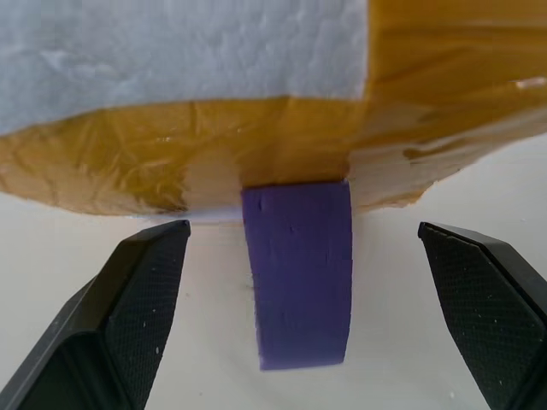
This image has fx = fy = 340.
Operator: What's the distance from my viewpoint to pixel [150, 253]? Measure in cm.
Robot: 7.5 centimeters.
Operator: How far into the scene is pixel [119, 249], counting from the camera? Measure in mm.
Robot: 75 millimeters.
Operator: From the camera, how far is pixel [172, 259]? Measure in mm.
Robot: 87 millimeters.
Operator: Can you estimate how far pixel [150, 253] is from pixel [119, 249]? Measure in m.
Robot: 0.007 meters.
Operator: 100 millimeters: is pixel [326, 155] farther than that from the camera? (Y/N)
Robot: N.
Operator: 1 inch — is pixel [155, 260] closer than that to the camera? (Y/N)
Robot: N.
